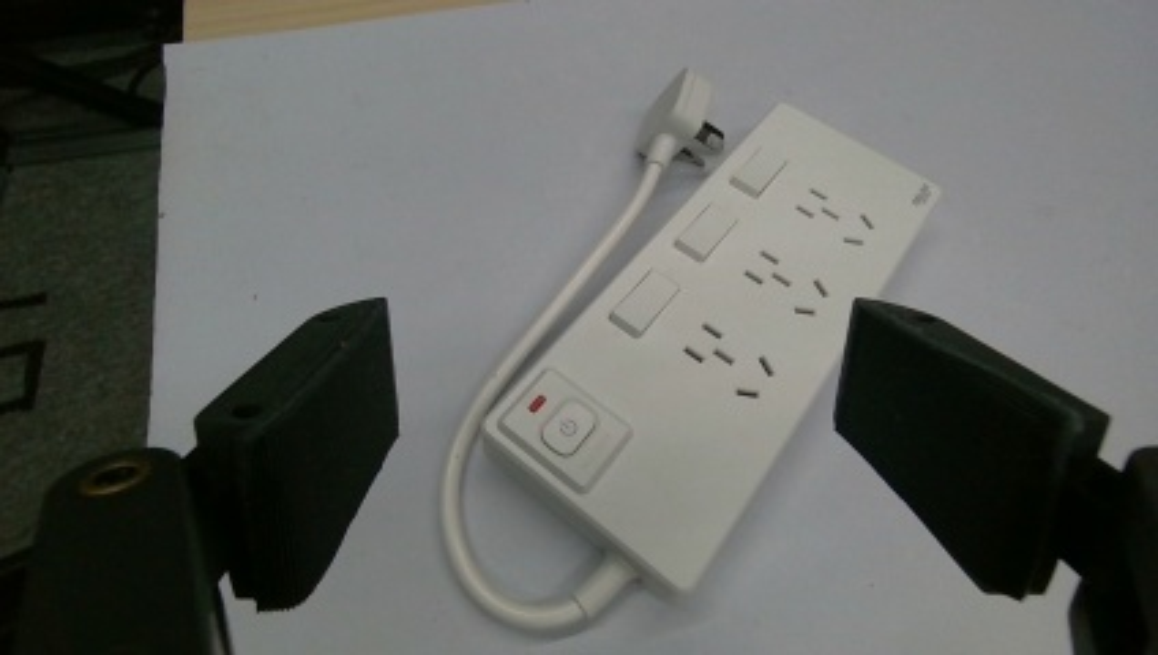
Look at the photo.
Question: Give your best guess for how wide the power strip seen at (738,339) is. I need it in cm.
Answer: Best guess: 8.3 cm.

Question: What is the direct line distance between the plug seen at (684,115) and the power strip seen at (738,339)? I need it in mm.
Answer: I get 109 mm.

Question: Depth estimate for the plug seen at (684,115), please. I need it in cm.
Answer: 26.4 cm, roughly.

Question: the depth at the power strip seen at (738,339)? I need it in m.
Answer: I'd say 0.220 m.

